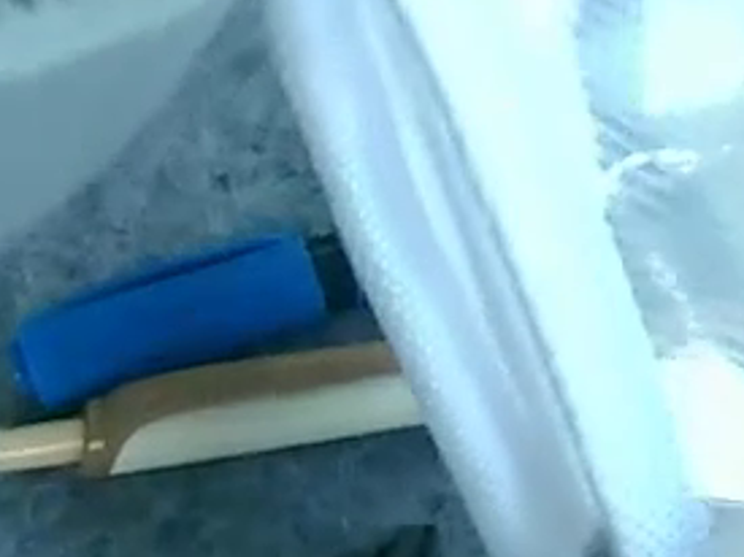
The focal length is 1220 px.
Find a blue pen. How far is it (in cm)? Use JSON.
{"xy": [171, 320], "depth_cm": 16.1}
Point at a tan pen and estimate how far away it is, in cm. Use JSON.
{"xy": [223, 417], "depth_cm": 15.9}
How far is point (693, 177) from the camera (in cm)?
18.3
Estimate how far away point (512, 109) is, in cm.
11.4
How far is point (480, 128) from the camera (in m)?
0.112
